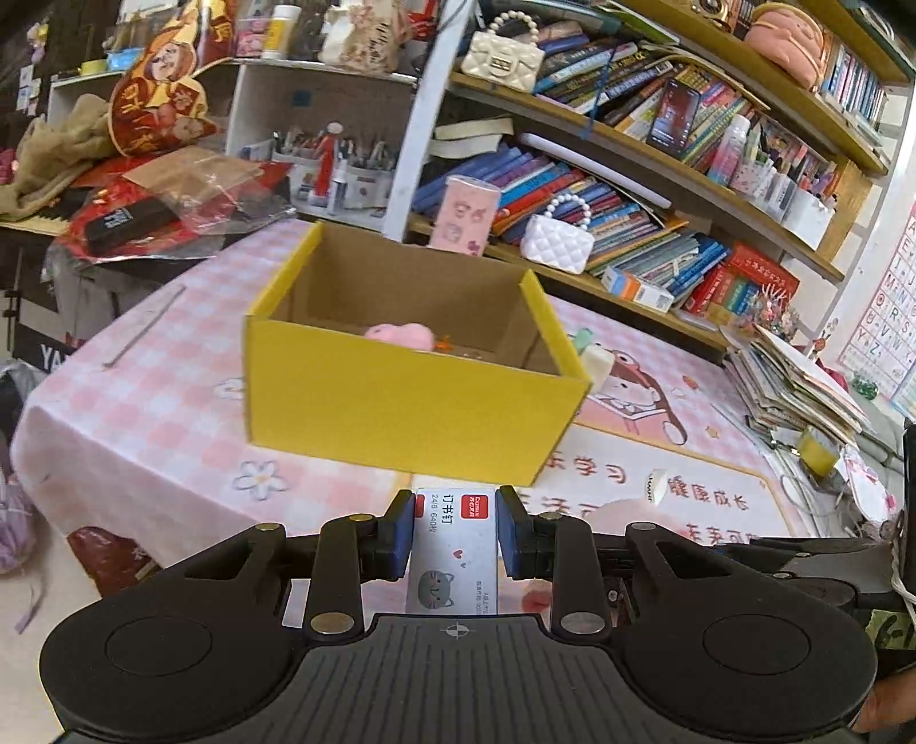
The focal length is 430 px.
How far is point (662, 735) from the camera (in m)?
0.035
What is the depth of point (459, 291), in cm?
47.3
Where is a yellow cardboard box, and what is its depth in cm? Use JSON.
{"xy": [413, 394], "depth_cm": 29.1}
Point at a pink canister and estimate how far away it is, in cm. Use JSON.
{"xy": [464, 214], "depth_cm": 59.7}
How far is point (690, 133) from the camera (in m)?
0.615
